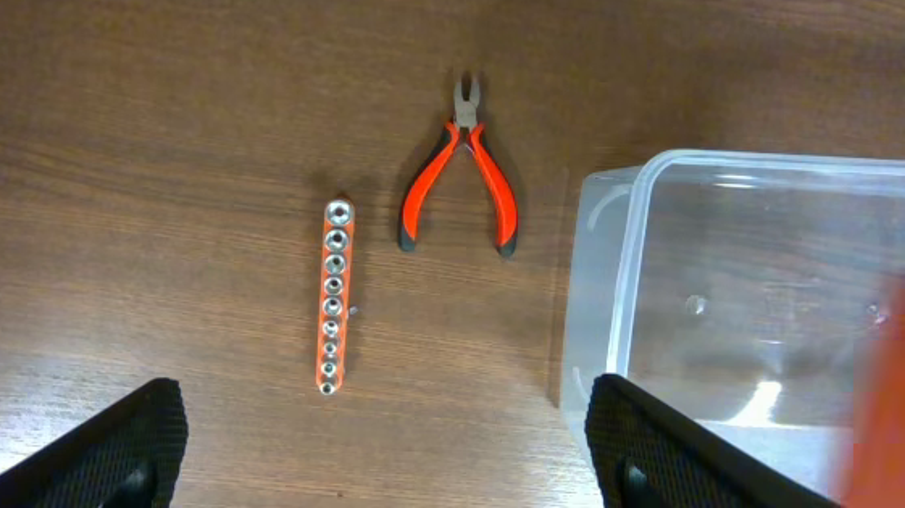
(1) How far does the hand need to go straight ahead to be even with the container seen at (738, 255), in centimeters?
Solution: Looks like 22.1 centimeters.
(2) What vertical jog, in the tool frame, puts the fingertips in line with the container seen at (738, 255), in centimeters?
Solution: The gripper's vertical error to the container seen at (738, 255), expressed in its own frame, is 9.7 centimeters down.
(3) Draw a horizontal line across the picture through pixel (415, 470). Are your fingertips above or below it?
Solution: The fingertips appear above pixel (415, 470) in the picture.
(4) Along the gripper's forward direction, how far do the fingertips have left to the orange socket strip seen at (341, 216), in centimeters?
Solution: Close to 20.8 centimeters.
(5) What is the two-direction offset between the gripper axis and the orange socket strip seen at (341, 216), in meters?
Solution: The gripper should go 0.029 meters to the left and 0.063 meters down.
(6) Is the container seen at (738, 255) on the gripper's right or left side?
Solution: I'm going with right.
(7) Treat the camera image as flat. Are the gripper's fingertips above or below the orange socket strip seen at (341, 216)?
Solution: The gripper's fingertips appear below the orange socket strip seen at (341, 216) in the camera image.
